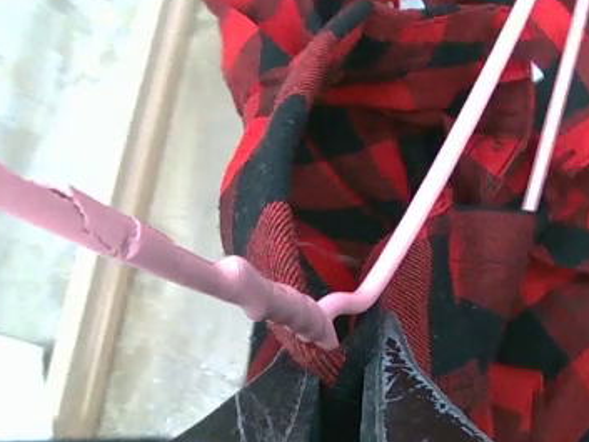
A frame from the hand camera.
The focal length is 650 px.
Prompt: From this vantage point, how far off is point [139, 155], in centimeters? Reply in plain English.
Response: Roughly 43 cm from the viewpoint.

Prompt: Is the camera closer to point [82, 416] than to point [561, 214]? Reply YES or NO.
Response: NO

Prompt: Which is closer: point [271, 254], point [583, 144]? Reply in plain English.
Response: Going with point [271, 254].

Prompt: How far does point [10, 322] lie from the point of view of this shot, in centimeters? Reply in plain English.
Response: 46 cm.

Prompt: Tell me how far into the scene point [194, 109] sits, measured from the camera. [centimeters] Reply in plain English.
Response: It's roughly 45 cm from the lens.

